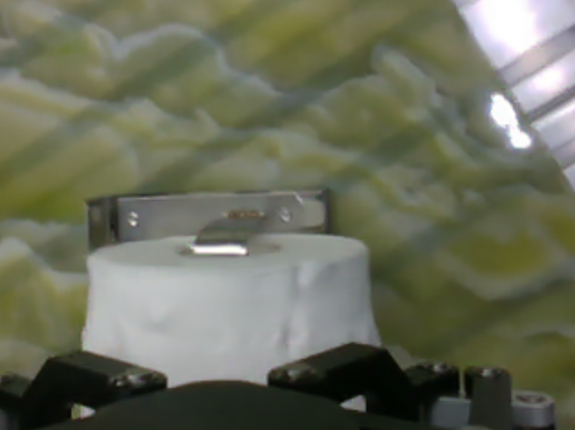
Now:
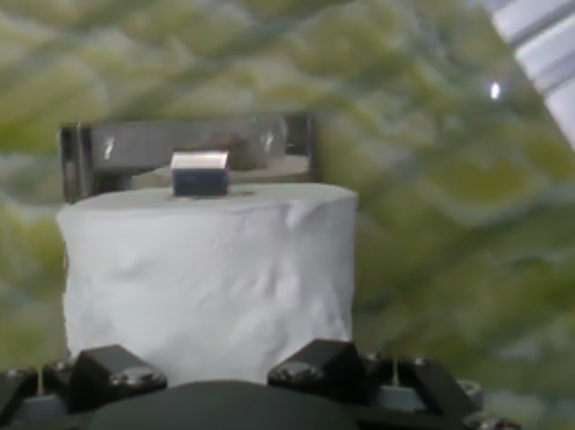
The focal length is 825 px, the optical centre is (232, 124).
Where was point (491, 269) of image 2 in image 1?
[510, 338]
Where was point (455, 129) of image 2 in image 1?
[473, 201]
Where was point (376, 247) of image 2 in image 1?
[396, 314]
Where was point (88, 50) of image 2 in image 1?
[119, 120]
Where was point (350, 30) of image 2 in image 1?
[371, 102]
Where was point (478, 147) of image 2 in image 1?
[498, 217]
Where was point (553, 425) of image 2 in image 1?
out of view
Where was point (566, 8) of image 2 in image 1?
out of view
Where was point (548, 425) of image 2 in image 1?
out of view
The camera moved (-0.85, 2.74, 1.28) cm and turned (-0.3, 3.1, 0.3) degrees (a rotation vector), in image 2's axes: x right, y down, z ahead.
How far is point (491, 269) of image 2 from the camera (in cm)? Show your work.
Match in image 1: (510, 338)
Lens distortion: small
Without the rotation = (510, 338) rotated by (0.3, -3.1, -0.3) degrees = (462, 329)
Shift in y = 329 - 269 = 60 px
Pixels from centre = 329 - 124 = 205 px
Depth = (focal length * move down - pixels from centre * move ahead) / shift = (825 * 2.74 - 205 * 1.28) / 60 = (2260.5 - 262.4) / 60 = 1998.1 / 60 = 33.3 cm
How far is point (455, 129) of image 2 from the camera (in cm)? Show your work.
Match in image 1: (473, 201)
Lens distortion: small
Without the rotation = (473, 201) rotated by (0.3, -3.1, -0.3) degrees = (426, 194)
Shift in y = 194 - 129 = 65 px
Pixels from centre = 194 - 124 = 70 px
Depth = (focal length * move down - pixels from centre * move ahead) / shift = (825 * 2.74 - 70 * 1.28) / 65 = (2260.5 - 89.6) / 65 = 2170.9 / 65 = 33.4 cm
